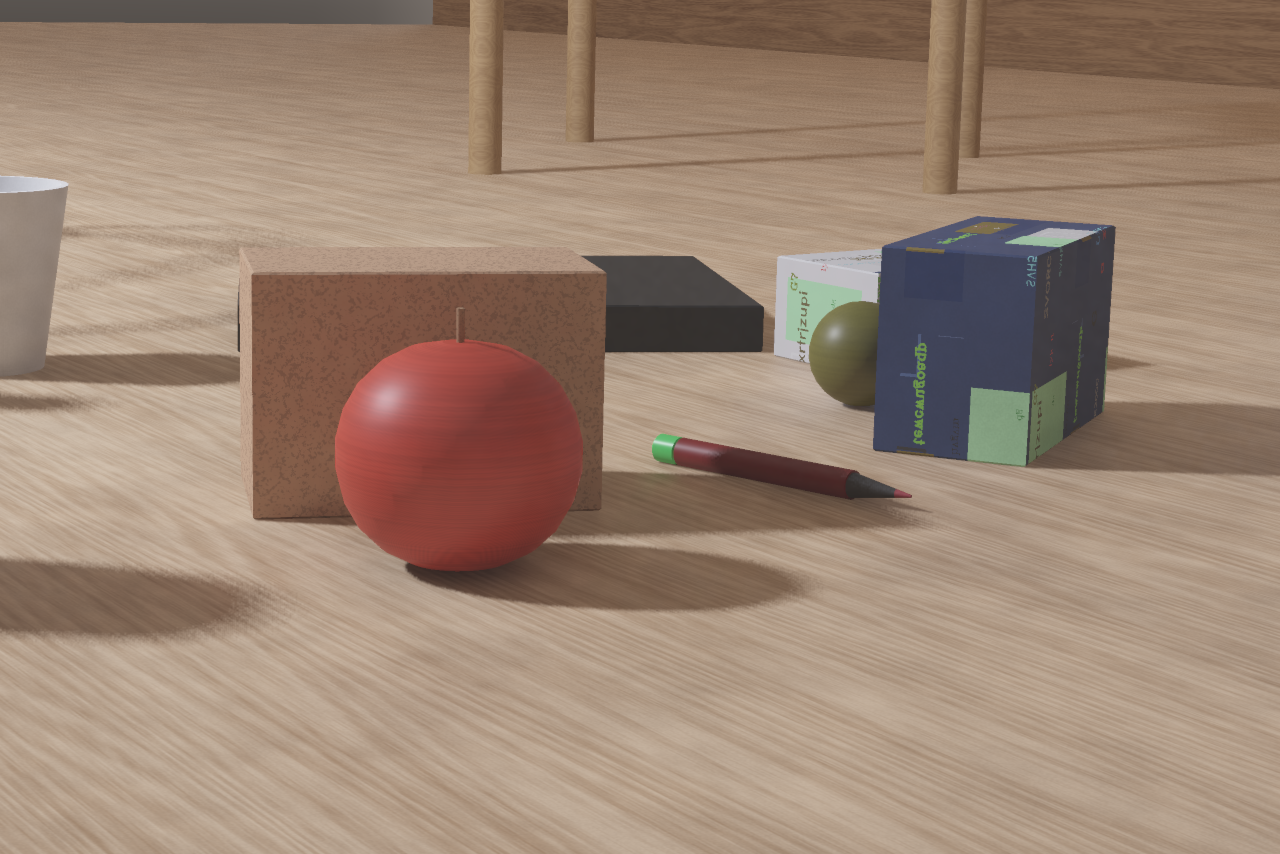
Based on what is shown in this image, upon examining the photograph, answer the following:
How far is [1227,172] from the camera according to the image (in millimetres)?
2199

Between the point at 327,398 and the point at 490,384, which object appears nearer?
the point at 490,384

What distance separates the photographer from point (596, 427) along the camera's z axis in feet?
2.59

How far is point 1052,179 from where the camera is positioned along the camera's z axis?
2.08m

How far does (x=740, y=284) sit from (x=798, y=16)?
3.52 metres

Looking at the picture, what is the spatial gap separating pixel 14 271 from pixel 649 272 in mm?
351

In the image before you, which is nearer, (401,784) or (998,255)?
(401,784)

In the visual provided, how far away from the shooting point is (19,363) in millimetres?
1016

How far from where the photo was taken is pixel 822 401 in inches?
39.52

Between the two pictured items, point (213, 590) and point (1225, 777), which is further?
point (213, 590)

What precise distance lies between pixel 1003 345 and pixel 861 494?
10.0 centimetres

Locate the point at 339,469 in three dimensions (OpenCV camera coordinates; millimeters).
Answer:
(-88, 13, 701)

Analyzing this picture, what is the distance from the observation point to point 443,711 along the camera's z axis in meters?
0.58

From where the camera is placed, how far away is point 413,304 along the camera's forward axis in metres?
0.77

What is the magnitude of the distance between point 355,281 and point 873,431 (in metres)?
0.26

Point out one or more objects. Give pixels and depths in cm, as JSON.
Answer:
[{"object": "pen", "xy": [770, 468], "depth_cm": 83.7}, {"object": "ball", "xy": [847, 353], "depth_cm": 97.2}]

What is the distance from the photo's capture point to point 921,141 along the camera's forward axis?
248.5 centimetres

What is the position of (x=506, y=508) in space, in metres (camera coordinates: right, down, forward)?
(-0.038, 0.023, 0.685)
